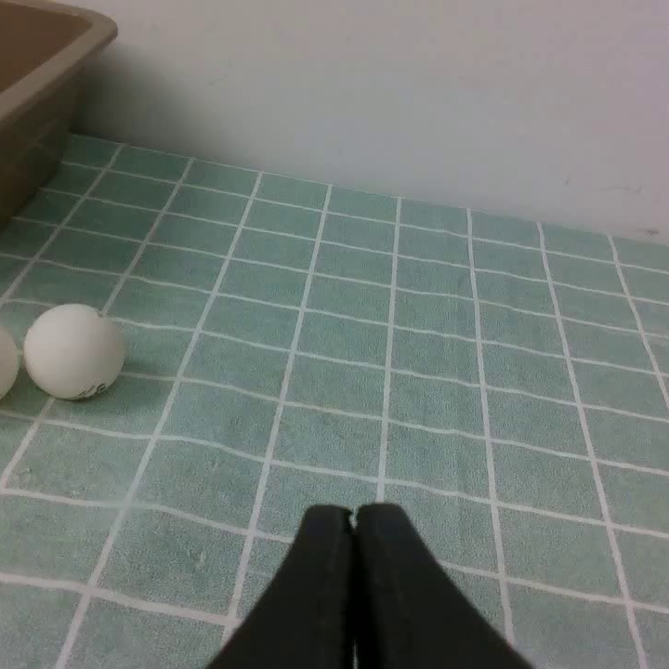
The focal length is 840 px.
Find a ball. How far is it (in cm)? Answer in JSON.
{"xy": [75, 351], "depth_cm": 33.9}
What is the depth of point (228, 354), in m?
0.403
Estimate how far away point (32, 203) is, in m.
0.498
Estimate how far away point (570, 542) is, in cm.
33.8
